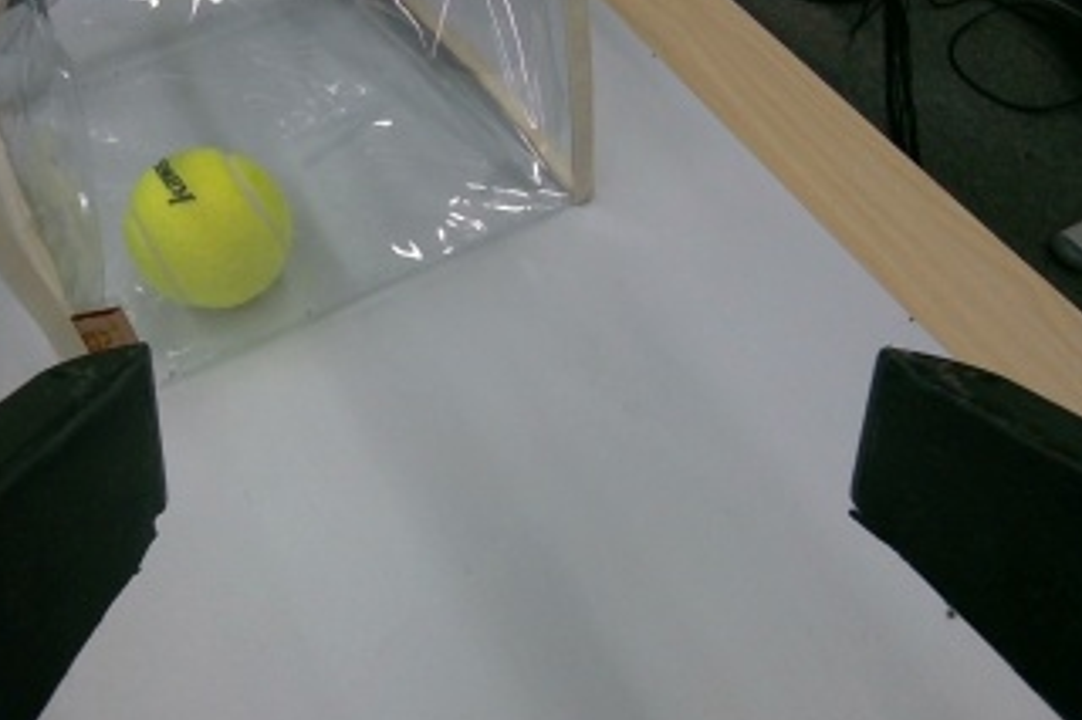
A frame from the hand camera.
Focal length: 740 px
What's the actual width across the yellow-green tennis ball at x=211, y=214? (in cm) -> 6.6 centimeters
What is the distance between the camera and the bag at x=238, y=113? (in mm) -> 394 millimeters
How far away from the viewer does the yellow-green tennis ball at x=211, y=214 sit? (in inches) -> 11.1 inches
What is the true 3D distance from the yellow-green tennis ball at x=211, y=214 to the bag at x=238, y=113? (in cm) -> 13.5 centimeters
